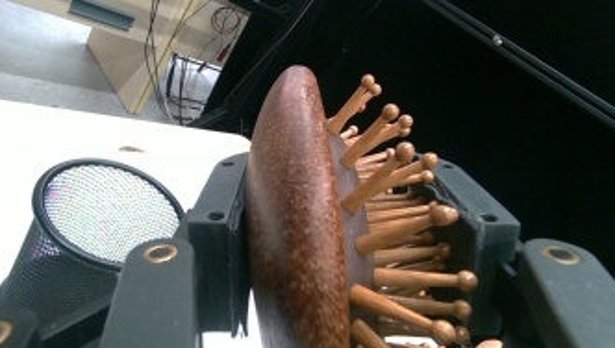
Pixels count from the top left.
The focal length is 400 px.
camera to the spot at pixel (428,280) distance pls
Close to 8.3 centimeters.
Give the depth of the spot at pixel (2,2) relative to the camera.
172.5 centimeters from the camera.
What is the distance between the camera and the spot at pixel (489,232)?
Close to 7.8 centimeters.
